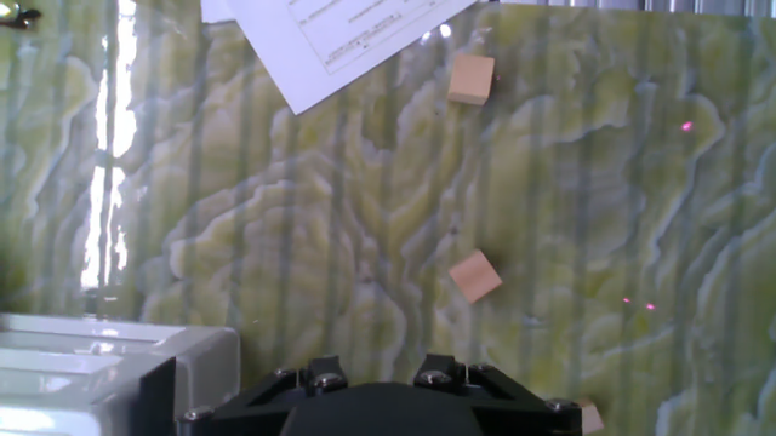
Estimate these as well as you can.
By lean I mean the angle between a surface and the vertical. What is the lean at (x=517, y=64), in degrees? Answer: 90°
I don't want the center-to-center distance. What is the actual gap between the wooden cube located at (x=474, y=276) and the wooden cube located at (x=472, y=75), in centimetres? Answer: 11.3 centimeters
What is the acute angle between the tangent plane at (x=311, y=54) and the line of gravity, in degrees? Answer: 88°
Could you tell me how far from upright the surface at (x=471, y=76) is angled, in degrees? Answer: 85°
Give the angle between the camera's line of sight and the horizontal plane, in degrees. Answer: 87°
